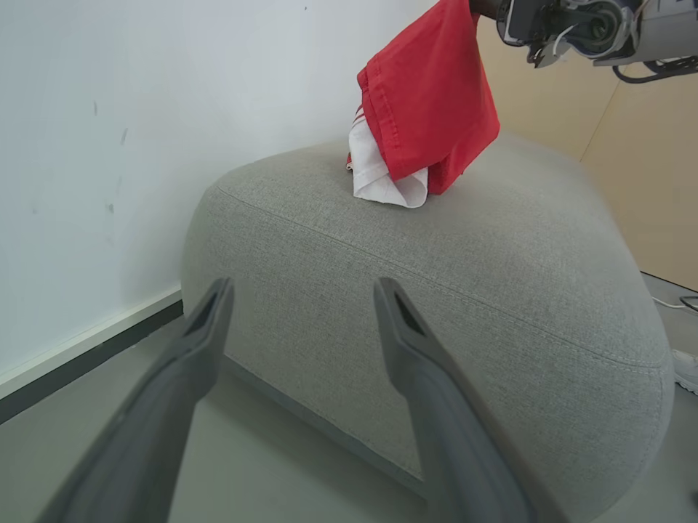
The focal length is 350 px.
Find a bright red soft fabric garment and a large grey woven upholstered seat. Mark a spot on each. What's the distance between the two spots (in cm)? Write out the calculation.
Bright red soft fabric garment: pixel (431, 94), depth ≈ 33.9 cm
Large grey woven upholstered seat: pixel (454, 277), depth ≈ 32.9 cm
Offset across the image ≈ 18.0 cm
Depth offset = 33.9 - 32.9 = 1.0 cm
Straight-line distance = √(offset across the image² + depth offset²) = √(18.0² + 1.0²) = 18.0 cm
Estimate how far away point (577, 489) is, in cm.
30.2
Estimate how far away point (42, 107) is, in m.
0.353
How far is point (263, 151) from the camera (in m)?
0.692
